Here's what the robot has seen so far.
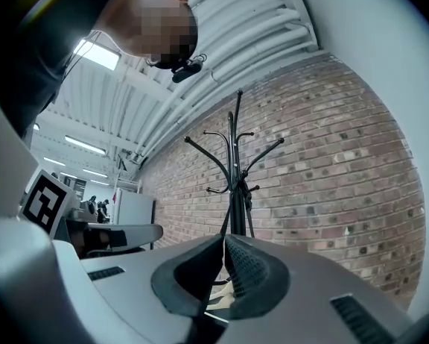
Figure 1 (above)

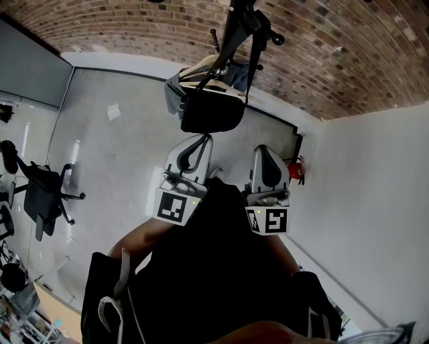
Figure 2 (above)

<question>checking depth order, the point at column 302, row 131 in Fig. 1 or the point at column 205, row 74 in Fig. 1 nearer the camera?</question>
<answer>The point at column 302, row 131 in Fig. 1.</answer>
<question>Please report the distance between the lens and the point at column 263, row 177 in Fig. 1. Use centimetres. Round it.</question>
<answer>65 cm.</answer>
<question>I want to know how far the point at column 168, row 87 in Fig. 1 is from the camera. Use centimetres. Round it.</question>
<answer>140 cm.</answer>
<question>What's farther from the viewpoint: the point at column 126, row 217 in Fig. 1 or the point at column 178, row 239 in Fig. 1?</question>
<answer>The point at column 126, row 217 in Fig. 1.</answer>
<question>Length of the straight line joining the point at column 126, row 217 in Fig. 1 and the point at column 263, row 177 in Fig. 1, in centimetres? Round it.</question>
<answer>175 cm.</answer>
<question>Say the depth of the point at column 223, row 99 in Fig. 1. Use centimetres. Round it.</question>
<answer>122 cm.</answer>
